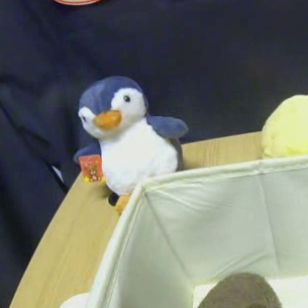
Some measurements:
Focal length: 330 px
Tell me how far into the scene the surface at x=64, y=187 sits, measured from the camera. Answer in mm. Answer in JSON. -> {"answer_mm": 940}
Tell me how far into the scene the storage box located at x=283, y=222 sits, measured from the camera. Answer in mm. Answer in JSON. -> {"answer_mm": 258}
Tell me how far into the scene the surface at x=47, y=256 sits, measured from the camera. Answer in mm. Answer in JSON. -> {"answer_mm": 498}
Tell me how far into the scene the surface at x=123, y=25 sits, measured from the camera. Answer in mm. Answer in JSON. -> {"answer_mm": 653}
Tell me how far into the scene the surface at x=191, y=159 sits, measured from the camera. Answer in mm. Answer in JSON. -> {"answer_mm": 635}
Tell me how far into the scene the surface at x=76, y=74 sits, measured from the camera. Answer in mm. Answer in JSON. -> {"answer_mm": 758}
